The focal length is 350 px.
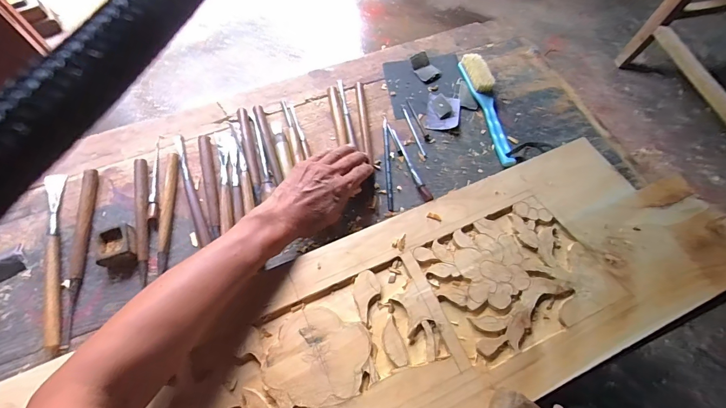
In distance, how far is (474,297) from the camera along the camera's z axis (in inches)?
16.88

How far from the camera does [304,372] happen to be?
0.393m

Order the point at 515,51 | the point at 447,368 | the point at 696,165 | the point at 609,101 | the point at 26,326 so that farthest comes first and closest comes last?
1. the point at 609,101
2. the point at 696,165
3. the point at 515,51
4. the point at 26,326
5. the point at 447,368

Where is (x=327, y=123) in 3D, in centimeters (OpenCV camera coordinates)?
(-6.1, -13.8, 60.7)

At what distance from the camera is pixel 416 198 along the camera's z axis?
0.545m

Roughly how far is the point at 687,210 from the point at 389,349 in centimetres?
43.4

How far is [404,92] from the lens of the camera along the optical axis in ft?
2.067

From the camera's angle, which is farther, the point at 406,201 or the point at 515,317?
the point at 406,201

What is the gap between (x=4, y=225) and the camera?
0.513 metres

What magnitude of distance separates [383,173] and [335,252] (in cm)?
16.9

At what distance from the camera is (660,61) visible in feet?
4.003

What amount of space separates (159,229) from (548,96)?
0.674m

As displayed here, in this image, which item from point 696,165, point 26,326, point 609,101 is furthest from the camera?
point 609,101

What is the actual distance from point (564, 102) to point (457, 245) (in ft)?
1.213

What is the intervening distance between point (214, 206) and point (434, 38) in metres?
0.518

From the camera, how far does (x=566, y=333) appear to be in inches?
16.14

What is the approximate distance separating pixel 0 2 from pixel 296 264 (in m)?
1.306

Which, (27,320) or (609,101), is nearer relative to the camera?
(27,320)

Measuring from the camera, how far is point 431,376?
0.398 meters

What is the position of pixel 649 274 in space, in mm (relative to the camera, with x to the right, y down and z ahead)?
(349, 85, 432)

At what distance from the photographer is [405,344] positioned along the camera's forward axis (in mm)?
409

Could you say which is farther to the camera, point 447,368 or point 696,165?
point 696,165

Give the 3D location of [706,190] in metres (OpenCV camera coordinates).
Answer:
(1.029, -0.041, 1.064)
